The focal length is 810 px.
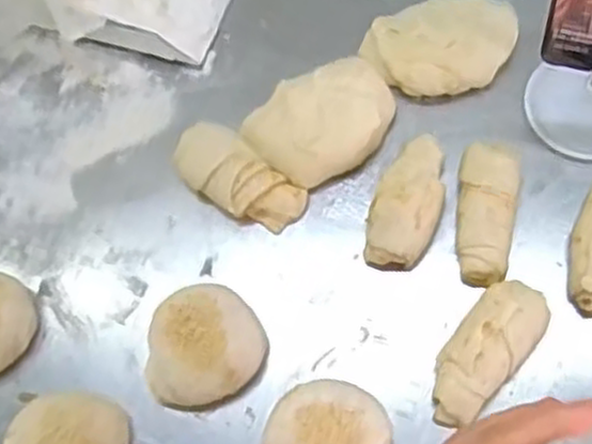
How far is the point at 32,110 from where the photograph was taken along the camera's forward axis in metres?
0.671

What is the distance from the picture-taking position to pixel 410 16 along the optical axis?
613mm

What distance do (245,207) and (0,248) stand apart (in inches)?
7.18

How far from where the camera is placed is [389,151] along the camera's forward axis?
60.6 centimetres

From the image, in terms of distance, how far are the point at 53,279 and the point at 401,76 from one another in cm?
29.3

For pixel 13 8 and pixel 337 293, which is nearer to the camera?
pixel 337 293

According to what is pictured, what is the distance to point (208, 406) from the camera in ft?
1.816

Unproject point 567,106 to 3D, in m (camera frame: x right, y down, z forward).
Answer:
(0.211, -0.090, 0.604)

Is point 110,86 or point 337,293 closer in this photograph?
point 337,293

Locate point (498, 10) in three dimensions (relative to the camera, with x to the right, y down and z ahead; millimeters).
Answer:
(157, -165, 612)

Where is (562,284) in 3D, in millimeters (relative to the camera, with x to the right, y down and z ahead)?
(190, 45, 559)

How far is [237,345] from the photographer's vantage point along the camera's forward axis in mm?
552

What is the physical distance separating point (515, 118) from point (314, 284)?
0.655 ft

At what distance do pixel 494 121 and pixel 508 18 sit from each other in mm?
83

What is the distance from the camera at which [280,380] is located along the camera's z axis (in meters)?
0.559

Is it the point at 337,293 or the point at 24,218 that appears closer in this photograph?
the point at 337,293

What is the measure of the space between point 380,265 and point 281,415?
4.89 inches

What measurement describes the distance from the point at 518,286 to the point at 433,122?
0.498 feet

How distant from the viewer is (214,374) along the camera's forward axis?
1.791 ft

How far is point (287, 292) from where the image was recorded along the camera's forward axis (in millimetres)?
582

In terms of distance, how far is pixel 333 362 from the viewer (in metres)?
0.559
